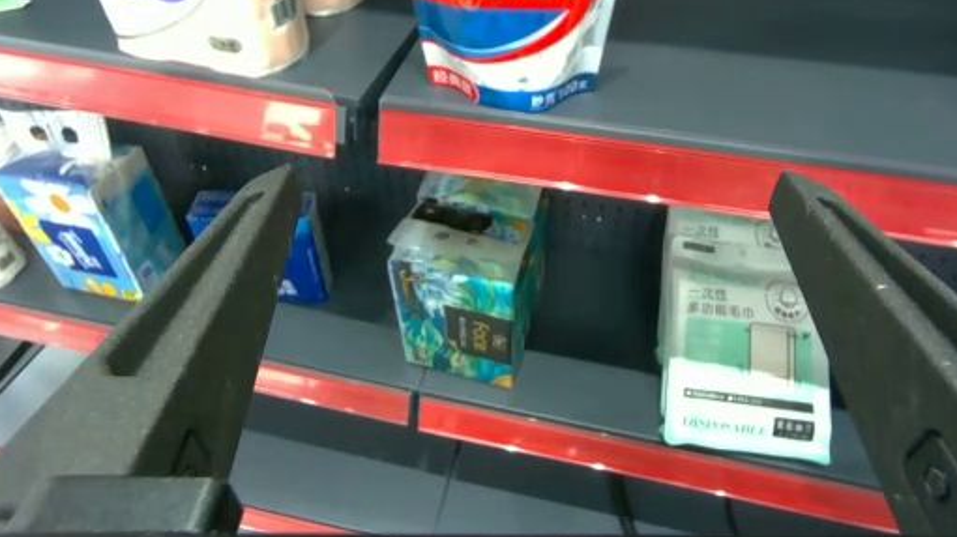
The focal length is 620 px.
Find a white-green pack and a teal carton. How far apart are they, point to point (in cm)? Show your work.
White-green pack: at (746, 395), depth ≈ 65.4 cm
Teal carton: at (88, 204), depth ≈ 66.3 cm
Difference across the image ≈ 73.3 cm
Depth difference = 66.3 - 65.4 = 0.9 cm
Straight-line distance = sqrt(difference across the image^2 + depth difference^2) = sqrt(73.3^2 + 0.9^2) = 73.3 cm
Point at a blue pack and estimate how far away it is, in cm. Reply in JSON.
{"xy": [304, 289], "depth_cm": 76.5}
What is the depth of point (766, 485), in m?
0.65
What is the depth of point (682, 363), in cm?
66.7
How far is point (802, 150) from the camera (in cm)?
40.4
